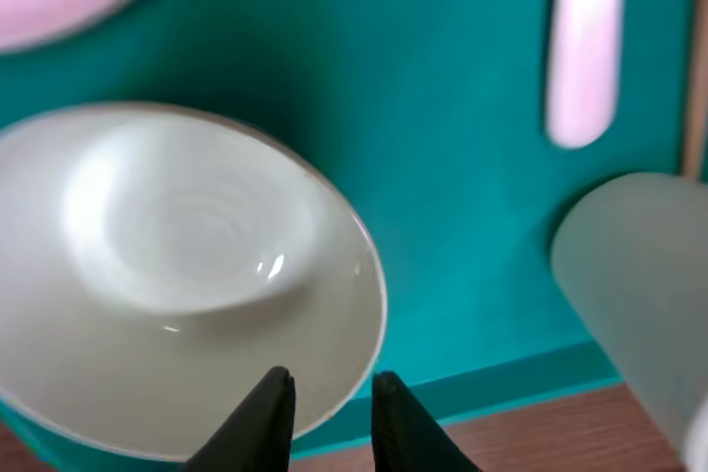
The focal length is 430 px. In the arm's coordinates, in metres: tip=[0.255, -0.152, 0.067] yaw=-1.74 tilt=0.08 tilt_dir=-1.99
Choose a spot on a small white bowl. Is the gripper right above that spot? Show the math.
Small white bowl: at (163, 262)
Spot straight below the gripper: (318, 249)
Offset right in the picture ≈ -0.057 m
Offset up in the picture ≈ -0.008 m
Picture right, in the arm's axes = (cos(yaw), sin(yaw)) = (cos(-1.74), sin(-1.74)) = (-0.168, -0.986)
Picture up, in the arm's axes = (-sin(yaw), cos(yaw)) = (0.986, -0.168)
Move = offset right × picture right + offset up × picture up = -0.057 × (-0.168, -0.986) + (-0.008) × (0.986, -0.168) = (0.002, 0.058) m
New position = tip + move = (0.255, -0.152) + (0.002, 0.058) = (0.257, -0.094) m
Distance to move = √(0.002² + 0.058²) = 0.058 m
Lined up (within 0.02 m)? 0.058 ≥ 0.02, so no
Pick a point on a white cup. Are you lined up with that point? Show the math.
White cup: at (661, 302)
Spot straight below the gripper: (318, 249)
Offset right in the picture ≈ 0.091 m
Offset up in the picture ≈ 0.006 m, ignoring height (the point only appears below the landing spot because of the viewpoint)
Picture right, in the arm's axes = (cos(yaw), sin(yaw)) = (cos(-1.74), sin(-1.74)) = (-0.168, -0.986)
Picture up, in the arm's axes = (-sin(yaw), cos(yaw)) = (0.986, -0.168)
Move = offset right × picture right + offset up × picture up = 0.091 × (-0.168, -0.986) + 0.006 × (0.986, -0.168) = (-0.009, -0.091) m
New position = tip + move = (0.255, -0.152) + (-0.009, -0.091) = (0.246, -0.243) m
Distance to move = √((-0.009)² + (-0.091)²) = 0.091 m
Lined up (within 0.02 m)? 0.091 ≥ 0.02, so no
